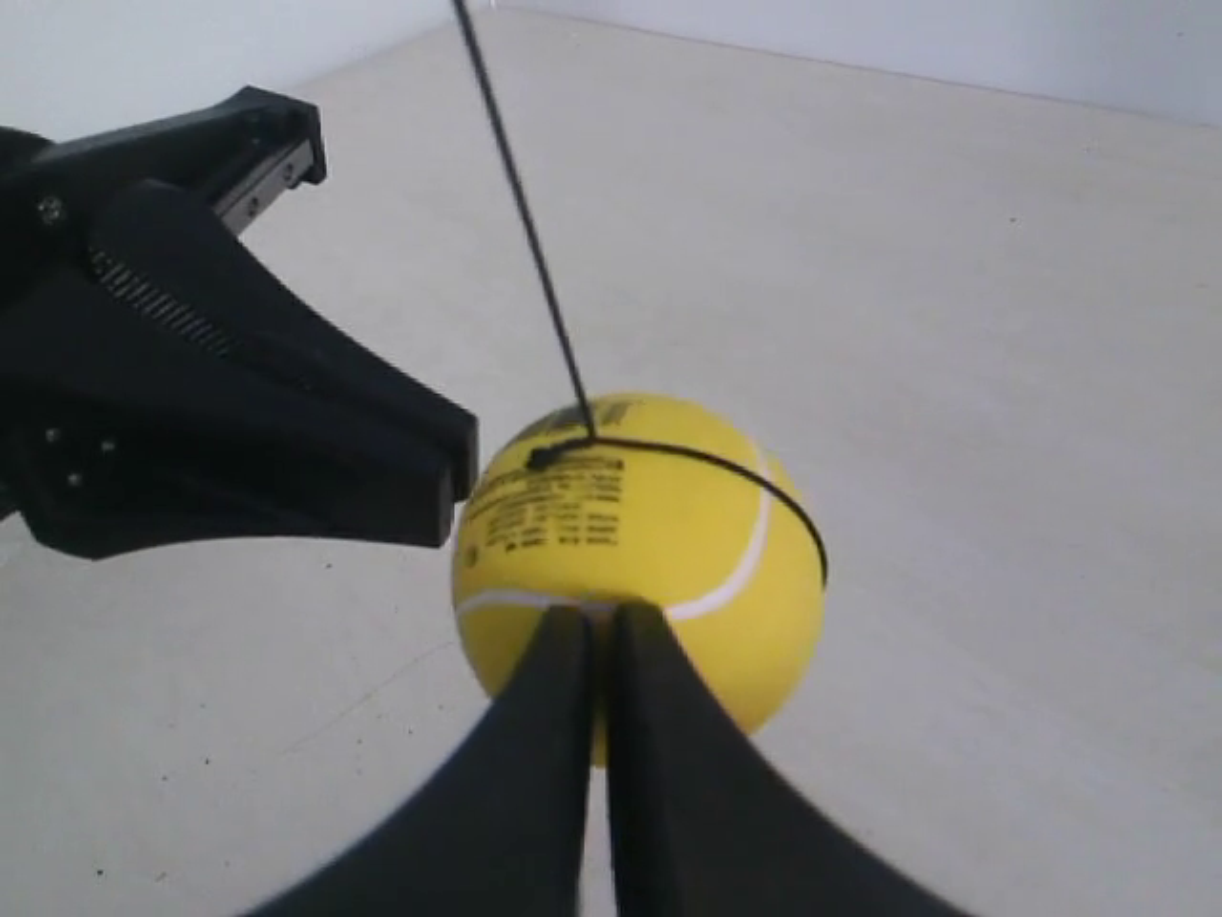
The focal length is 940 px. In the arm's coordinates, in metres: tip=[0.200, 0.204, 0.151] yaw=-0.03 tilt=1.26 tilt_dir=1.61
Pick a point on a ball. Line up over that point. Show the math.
Ball: at (638, 564)
Spot straight below the gripper: (604, 671)
Gap right in the picture: about 0.007 m
Gap up in the picture: about 0.004 m
Picture right, in the arm's axes = (cos(yaw), sin(yaw)) = (cos(-0.03), sin(-0.03)) = (1.000, -0.030)
Picture up, in the arm's axes = (-sin(yaw), cos(yaw)) = (0.030, 1.000)
Move = gap right * picture right + gap up * picture up = 0.007 * (1.000, -0.030) + 0.004 * (0.030, 1.000) = (0.007, 0.004) m
Goal = tip + move = (0.200, 0.204) + (0.007, 0.004) = (0.207, 0.208) m
Length of the move = sqrt(0.007^2 + 0.004^2) = 0.008 m
Lined up to begin with (within 0.02 m)? 0.008 < 0.02, so yes
